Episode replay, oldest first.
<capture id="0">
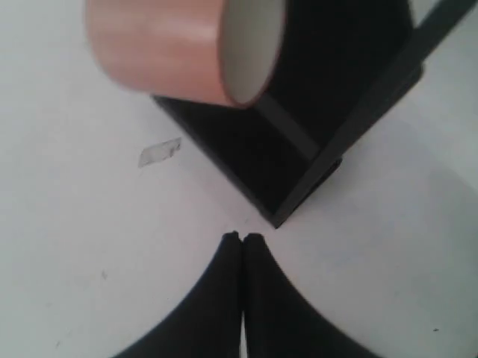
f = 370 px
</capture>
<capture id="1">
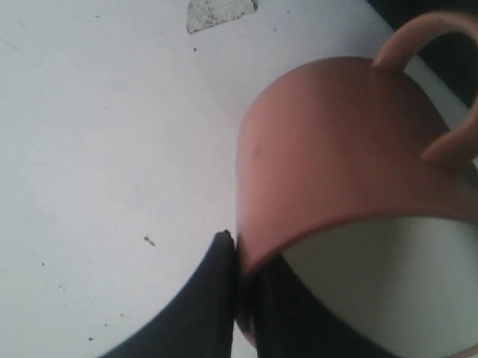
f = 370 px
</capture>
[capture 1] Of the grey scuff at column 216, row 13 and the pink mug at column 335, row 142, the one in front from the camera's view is the pink mug.
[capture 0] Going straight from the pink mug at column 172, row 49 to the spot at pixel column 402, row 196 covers 35 cm.
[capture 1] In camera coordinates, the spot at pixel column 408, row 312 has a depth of 13 cm.
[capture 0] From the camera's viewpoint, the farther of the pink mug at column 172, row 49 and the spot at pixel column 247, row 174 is the spot at pixel column 247, row 174.
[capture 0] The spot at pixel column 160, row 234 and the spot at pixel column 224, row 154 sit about 11 cm from each other.
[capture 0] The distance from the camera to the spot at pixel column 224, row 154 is 42 cm.
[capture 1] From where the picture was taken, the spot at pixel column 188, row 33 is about 19 cm away.
